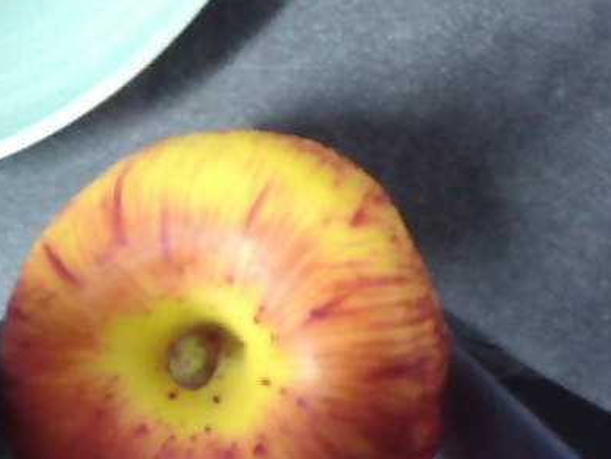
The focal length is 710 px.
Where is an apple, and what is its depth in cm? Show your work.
Location: (223, 327)
Edge pixels: (0, 347), (448, 347)
Size in the image = 448 - 0 = 448 px
Physical size ~ 6.3 cm
Distance = focal length * physical size / size in the image = 710 * 6.3 / 448 = 10.0 cm
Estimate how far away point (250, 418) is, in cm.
9.1
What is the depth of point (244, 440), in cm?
9.0
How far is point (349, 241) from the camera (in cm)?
9.3
